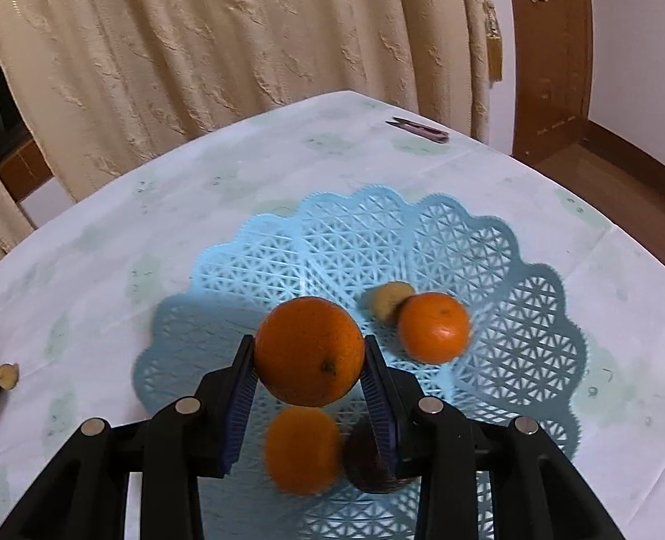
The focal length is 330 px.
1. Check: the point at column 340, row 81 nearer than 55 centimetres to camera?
no
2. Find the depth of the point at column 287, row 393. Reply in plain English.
The depth of the point at column 287, row 393 is 10.5 centimetres.
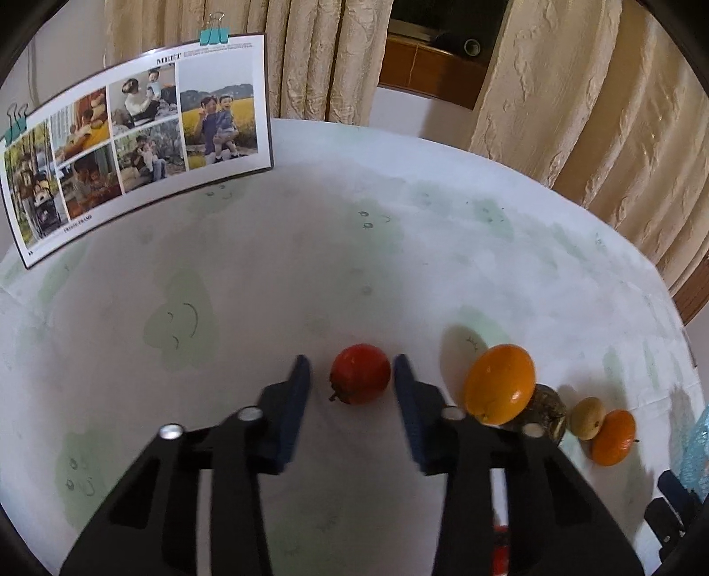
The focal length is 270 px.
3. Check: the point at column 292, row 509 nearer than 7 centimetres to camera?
no
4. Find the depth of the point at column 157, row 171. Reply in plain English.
The depth of the point at column 157, row 171 is 17.6 centimetres.
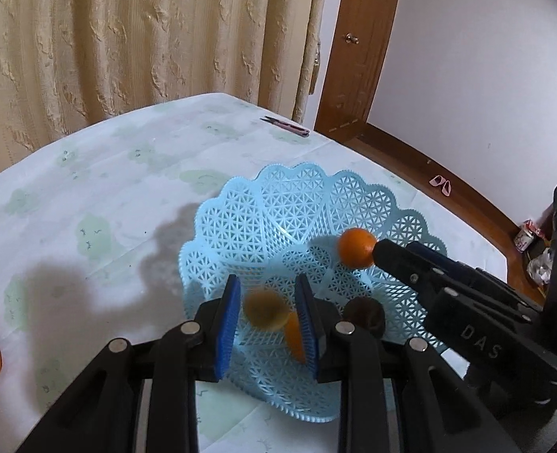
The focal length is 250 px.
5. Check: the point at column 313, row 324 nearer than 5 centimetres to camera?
no
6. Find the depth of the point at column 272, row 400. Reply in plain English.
The depth of the point at column 272, row 400 is 10.4 centimetres.
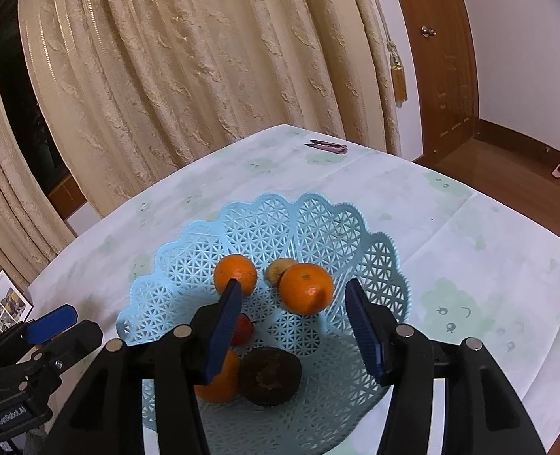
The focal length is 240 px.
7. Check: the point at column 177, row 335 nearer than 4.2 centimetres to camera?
no
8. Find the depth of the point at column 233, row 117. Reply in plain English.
The depth of the point at column 233, row 117 is 65.8 centimetres.
